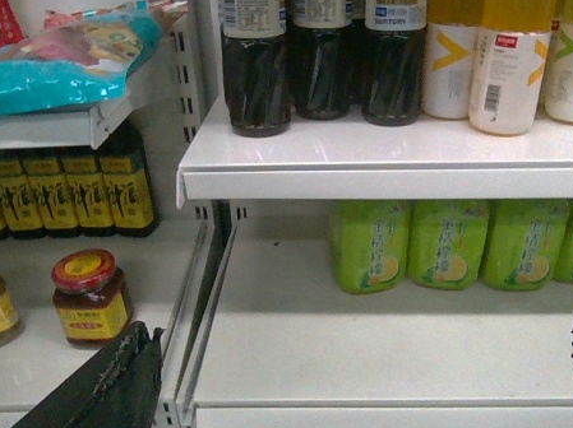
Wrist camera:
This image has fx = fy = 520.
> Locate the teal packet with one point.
(x=23, y=66)
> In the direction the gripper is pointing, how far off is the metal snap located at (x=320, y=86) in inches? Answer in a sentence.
I don't see a metal snap.
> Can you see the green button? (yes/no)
No.
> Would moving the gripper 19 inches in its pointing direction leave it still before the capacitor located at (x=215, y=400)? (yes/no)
I can't find the capacitor in this picture.
